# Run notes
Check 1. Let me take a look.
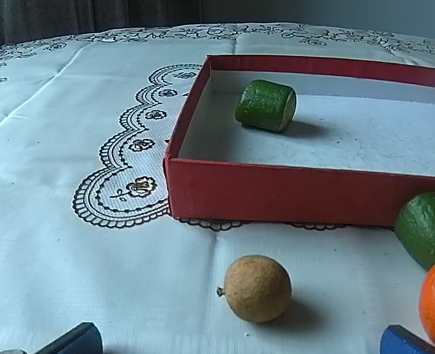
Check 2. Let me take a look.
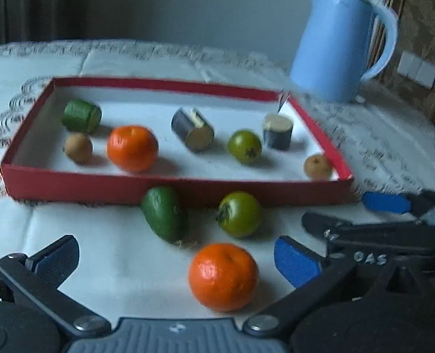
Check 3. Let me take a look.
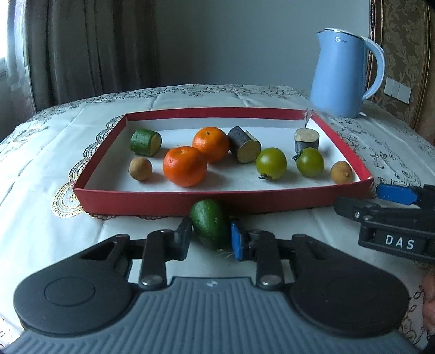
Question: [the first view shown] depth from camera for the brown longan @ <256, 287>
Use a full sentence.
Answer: The brown longan @ <256, 287> sits 14.7 cm from the camera.

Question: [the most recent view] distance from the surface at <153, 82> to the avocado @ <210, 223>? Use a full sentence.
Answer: The straight-line distance between the surface at <153, 82> and the avocado @ <210, 223> is 128.9 cm.

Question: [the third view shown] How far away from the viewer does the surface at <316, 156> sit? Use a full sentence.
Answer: The surface at <316, 156> has a depth from the camera of 21.2 cm.

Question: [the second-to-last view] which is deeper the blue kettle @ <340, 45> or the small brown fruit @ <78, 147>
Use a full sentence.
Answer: In terms of distance to the camera, between the blue kettle @ <340, 45> and the small brown fruit @ <78, 147> the larger belongs to the blue kettle.

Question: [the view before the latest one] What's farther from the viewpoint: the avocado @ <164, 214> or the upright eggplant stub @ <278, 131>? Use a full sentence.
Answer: Measured from the camera, the farther of the avocado @ <164, 214> and the upright eggplant stub @ <278, 131> is the upright eggplant stub.

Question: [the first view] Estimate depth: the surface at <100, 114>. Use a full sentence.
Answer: From where the picture was taken, the surface at <100, 114> is about 33.8 cm away.

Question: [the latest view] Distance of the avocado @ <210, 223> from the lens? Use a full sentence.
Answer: Relative to the camera, the avocado @ <210, 223> sits at a depth of 14.6 cm.

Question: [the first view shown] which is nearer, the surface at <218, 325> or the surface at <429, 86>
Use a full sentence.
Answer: Of the surface at <429, 86> and the surface at <218, 325>, the one nearer the lens is the surface at <218, 325>.

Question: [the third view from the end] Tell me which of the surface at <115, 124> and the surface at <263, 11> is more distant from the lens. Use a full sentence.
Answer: Between the surface at <263, 11> and the surface at <115, 124>, the one that lies farther from the camera is the surface at <263, 11>.

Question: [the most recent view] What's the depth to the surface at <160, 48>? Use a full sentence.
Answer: The camera sees the surface at <160, 48> at a depth of 107.4 cm.

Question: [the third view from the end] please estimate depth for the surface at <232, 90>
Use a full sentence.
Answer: Looking through the camera, the surface at <232, 90> is about 35.2 cm away.

